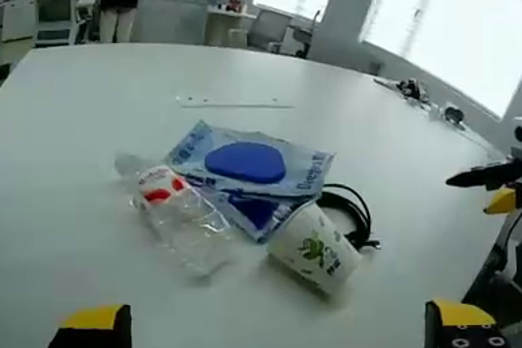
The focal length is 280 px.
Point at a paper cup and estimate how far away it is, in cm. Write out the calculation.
Location: (306, 245)
Edges: (287, 223), (344, 280)
Size in the image = √((344 − 287)² + (280 − 223)²) = 81 px
Actual size ≈ 8.0 cm
Distance = focal length × actual size / size in the image = 280 × 8.0 / 81 = 27.7 cm
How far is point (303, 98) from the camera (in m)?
0.80
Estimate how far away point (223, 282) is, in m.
0.26
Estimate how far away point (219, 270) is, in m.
0.27
